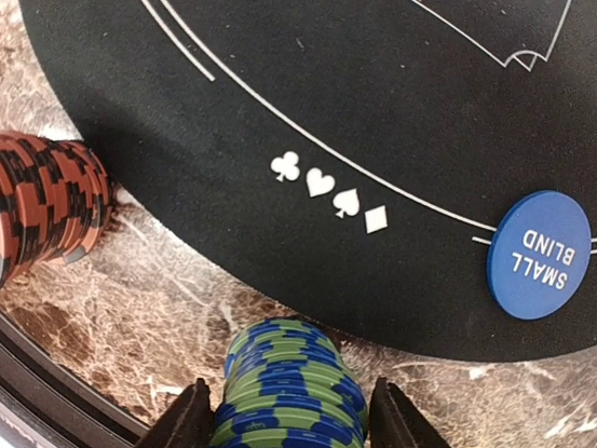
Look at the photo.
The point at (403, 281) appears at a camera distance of 11.9cm.
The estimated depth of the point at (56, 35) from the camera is 10.1cm.
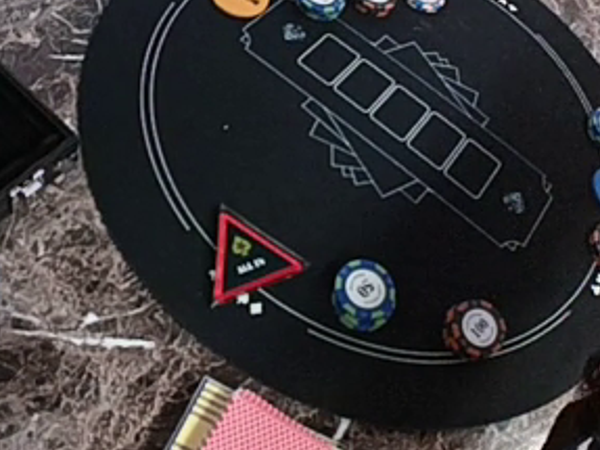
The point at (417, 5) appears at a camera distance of 61.7cm.
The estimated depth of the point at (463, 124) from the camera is 56.2cm.
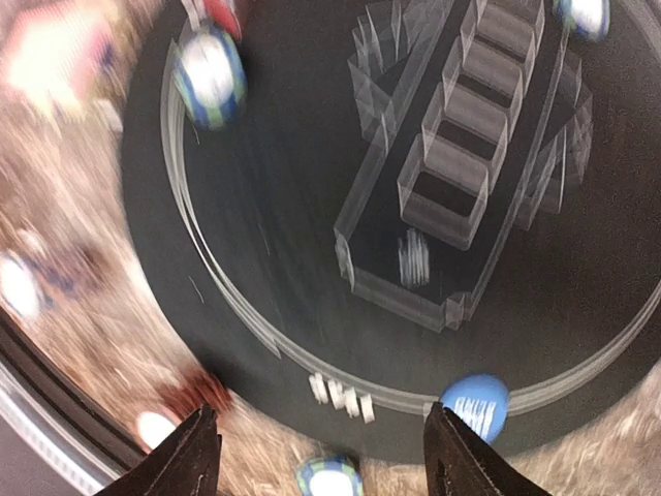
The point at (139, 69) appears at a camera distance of 19.0cm.
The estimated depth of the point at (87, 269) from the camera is 20.4cm.
